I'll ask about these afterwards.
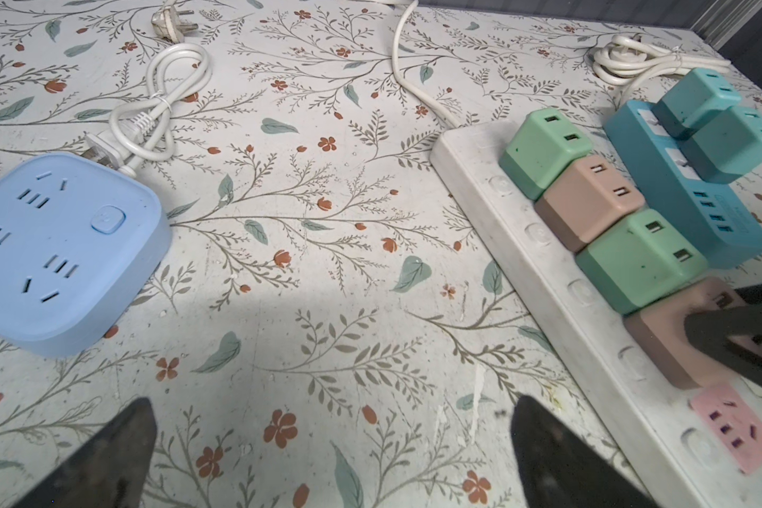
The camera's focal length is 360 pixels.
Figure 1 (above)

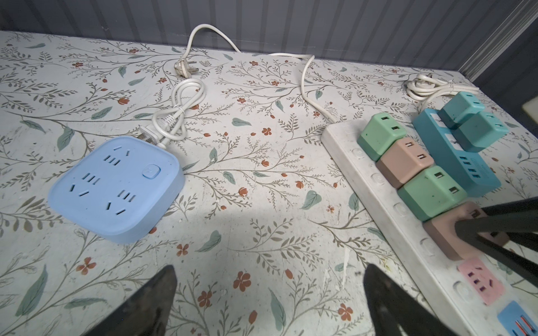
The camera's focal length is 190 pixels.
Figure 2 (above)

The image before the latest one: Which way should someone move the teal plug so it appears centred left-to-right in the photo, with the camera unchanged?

left

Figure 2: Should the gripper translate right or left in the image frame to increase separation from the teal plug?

left

